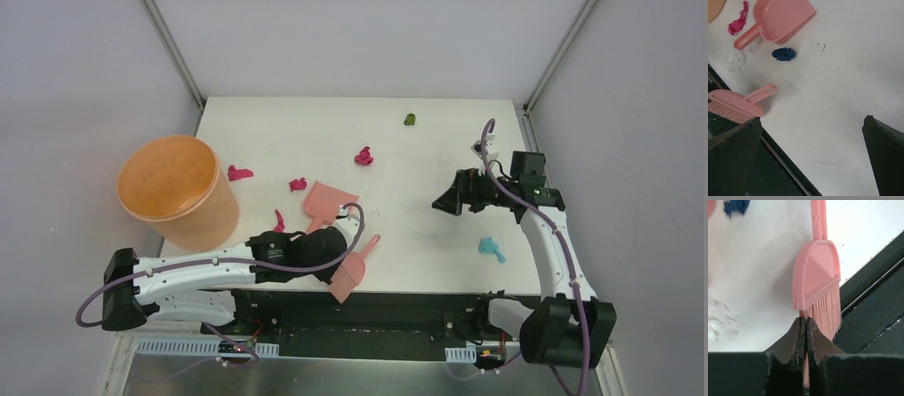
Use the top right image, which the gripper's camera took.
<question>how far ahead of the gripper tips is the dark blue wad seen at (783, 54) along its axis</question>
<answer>9.4 in more.</answer>
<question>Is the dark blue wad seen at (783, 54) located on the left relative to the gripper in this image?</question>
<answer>Yep</answer>
